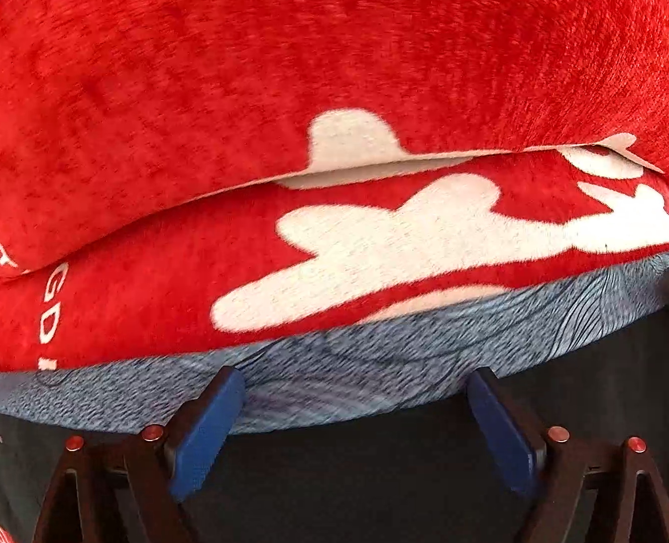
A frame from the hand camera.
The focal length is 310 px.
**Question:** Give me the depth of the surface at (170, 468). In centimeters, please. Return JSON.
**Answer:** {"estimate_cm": 6.0}

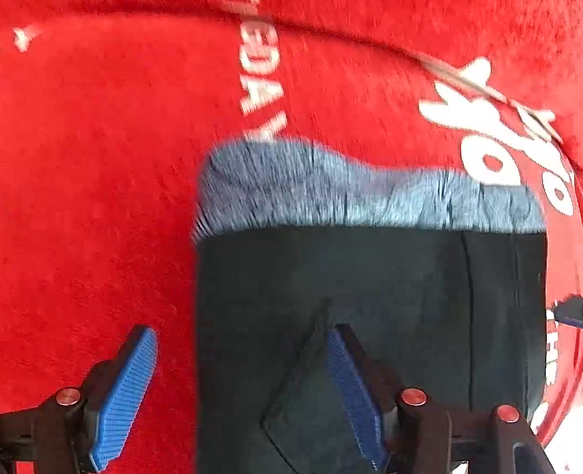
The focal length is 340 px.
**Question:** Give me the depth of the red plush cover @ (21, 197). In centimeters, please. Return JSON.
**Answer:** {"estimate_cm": 17.1}

